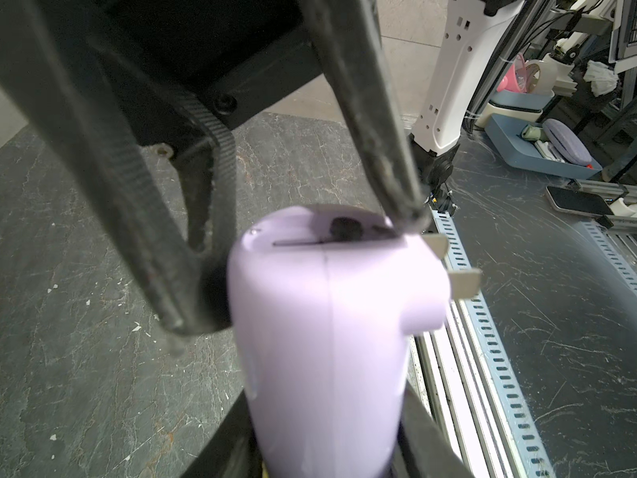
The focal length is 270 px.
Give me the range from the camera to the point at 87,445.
29.2 cm.
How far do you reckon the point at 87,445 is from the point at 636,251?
approx 100.2 cm
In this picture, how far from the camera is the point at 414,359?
It's roughly 39.1 cm from the lens.
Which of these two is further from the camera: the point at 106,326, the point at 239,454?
The point at 106,326 is deeper.
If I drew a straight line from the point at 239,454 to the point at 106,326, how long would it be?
Just about 38.5 cm.
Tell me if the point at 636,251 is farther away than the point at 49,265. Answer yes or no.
Yes
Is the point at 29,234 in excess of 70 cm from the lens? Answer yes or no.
No
